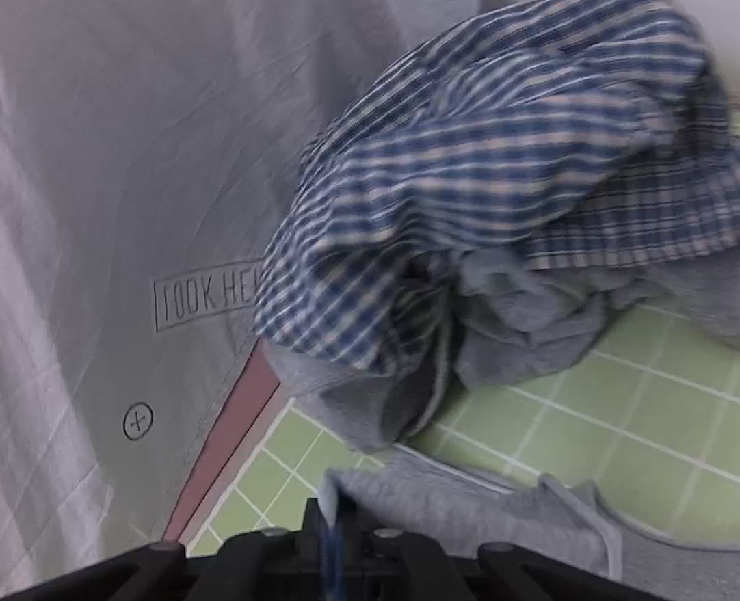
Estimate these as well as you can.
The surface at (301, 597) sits 8.5 centimeters from the camera.
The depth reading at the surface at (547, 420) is 22.0 centimeters.
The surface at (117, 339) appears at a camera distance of 33.5 centimeters.
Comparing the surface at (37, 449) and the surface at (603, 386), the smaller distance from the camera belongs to the surface at (603, 386).
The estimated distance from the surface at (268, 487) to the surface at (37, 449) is 17.7 centimeters.
